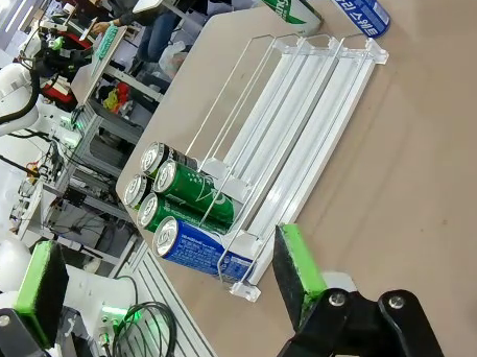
- More than 10 centimeters wide: is that true of the green can at pixel (183, 185)?
- No.
- The green can at pixel (183, 185): how long in centimetres?
- 12.5 centimeters.
- Let me know the depth of the green can at pixel (183, 185). Measure in centimetres.
- 50.6 centimeters.
- i need the depth for the rack at pixel (269, 168)
Measure in centimetres.
- 55.7 centimeters.
